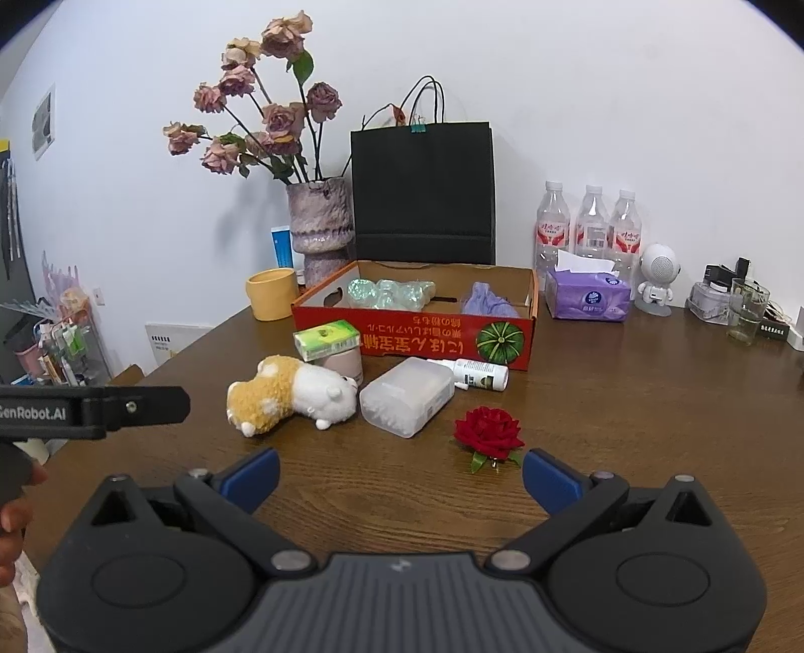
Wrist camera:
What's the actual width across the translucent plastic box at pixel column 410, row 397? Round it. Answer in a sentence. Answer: From the image, the width of the translucent plastic box at pixel column 410, row 397 is estimated at 7 cm.
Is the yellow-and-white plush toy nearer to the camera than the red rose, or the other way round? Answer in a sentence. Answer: The red rose and the yellow-and-white plush toy differ in depth, and the closer of them is the red rose.
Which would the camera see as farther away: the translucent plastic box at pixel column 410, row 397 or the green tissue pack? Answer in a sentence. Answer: Of the translucent plastic box at pixel column 410, row 397 and the green tissue pack, the one with the larger depth is the green tissue pack.
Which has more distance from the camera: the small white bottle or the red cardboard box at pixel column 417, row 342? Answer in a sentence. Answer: Of the red cardboard box at pixel column 417, row 342 and the small white bottle, the one with the larger depth is the red cardboard box.
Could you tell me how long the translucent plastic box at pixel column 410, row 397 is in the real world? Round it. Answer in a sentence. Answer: A ruler laid along the translucent plastic box at pixel column 410, row 397 would read about 9 cm.
